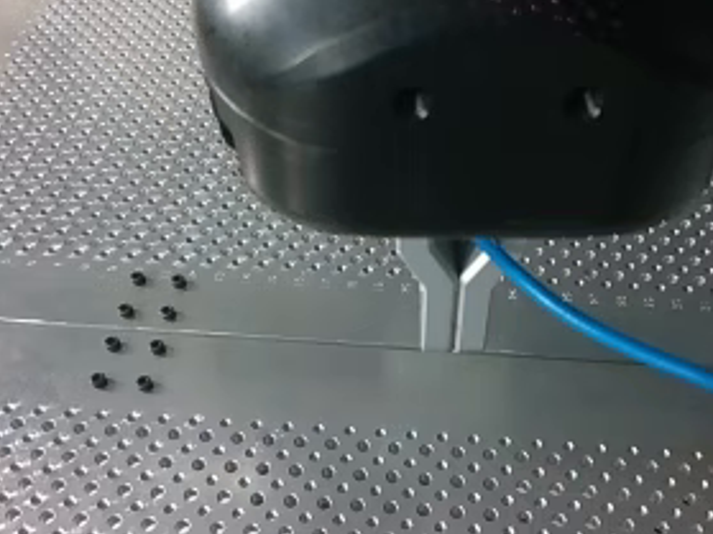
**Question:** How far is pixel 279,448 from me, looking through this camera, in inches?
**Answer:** approximately 19.2 in

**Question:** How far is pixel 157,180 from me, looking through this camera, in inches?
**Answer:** approximately 26.0 in

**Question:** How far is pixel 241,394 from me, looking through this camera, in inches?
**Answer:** approximately 20.3 in

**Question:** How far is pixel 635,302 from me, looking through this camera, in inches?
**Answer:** approximately 22.1 in

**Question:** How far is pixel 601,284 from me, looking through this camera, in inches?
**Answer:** approximately 22.6 in

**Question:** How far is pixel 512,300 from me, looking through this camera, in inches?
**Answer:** approximately 22.3 in

